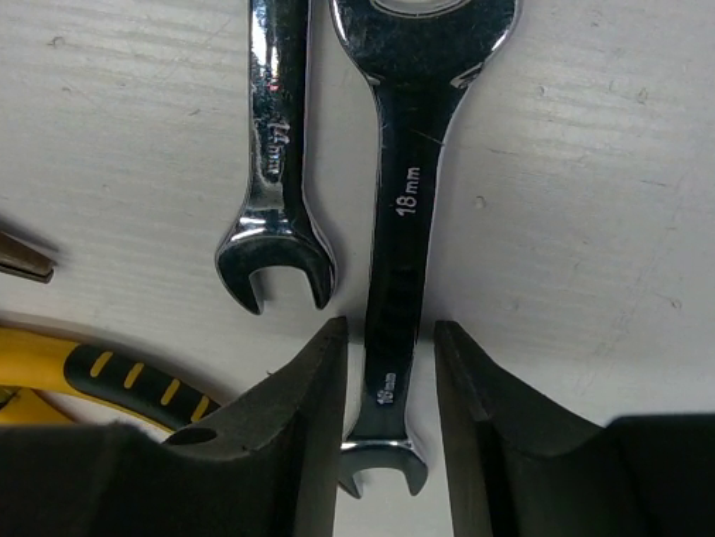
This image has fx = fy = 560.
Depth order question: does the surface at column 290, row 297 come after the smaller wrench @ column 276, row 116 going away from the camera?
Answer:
yes
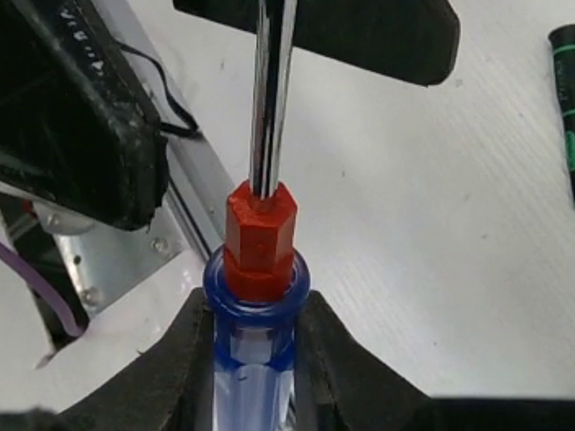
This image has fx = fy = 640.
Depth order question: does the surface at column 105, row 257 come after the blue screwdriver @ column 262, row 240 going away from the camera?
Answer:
yes
